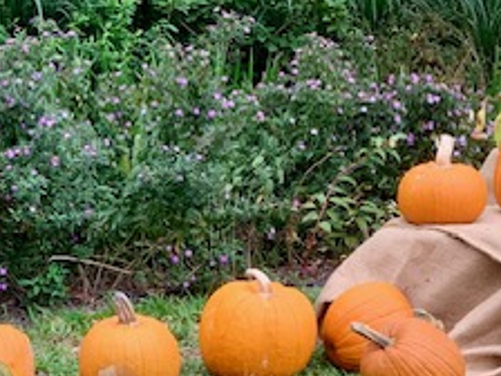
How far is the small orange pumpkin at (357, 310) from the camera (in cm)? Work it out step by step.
Opposite edges: (396, 286), (326, 358)
True size ≈ 31.4 cm
Size in pixels = √((396 − 326)² + (358 − 286)²) = 100 px
Focal length ≈ 1670 px
Depth = focal length × true size ÷ size in pixels = 1670 × 31.4 ÷ 100 = 524.4 cm
